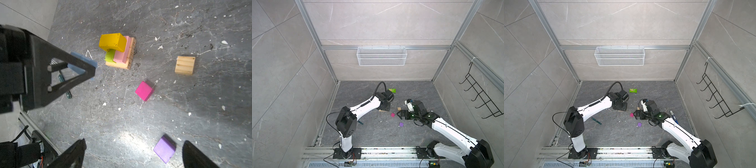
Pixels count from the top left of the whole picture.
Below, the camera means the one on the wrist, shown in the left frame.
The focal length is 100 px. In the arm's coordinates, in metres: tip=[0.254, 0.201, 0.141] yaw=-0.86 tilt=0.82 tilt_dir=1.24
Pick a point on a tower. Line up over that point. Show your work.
Tower: at (119, 52)
Spot straight below the gripper: (163, 125)
Error right in the image ≈ -0.086 m
Error up in the image ≈ 0.155 m
Image right, in the arm's axes = (cos(yaw), sin(yaw)) = (cos(-0.86), sin(-0.86)) = (0.652, -0.758)
Image up, in the arm's axes = (-sin(yaw), cos(yaw)) = (0.758, 0.652)
Move = error right × image right + error up × image up = -0.086 × (0.652, -0.758) + 0.155 × (0.758, 0.652) = (0.061, 0.166) m
Goal = tip + move = (0.254, 0.201) + (0.061, 0.166) = (0.315, 0.367) m
Distance to move = √(0.061² + 0.166²) = 0.177 m
Lined up already (within 0.02 m)? 0.177 ≥ 0.02, so no
